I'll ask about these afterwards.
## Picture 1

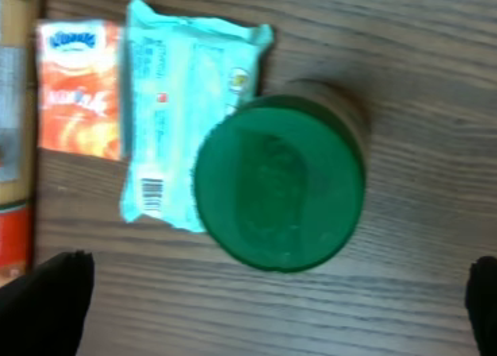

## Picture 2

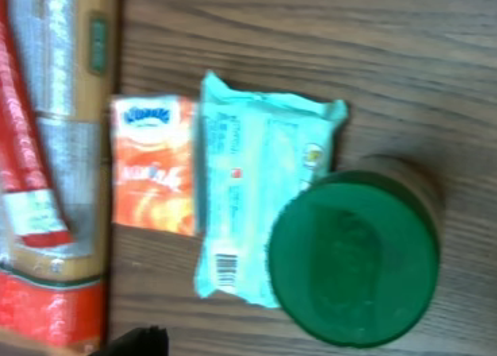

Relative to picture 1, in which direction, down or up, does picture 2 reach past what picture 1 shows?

up

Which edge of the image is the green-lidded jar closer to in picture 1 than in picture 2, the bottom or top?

top

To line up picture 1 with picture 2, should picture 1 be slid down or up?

down

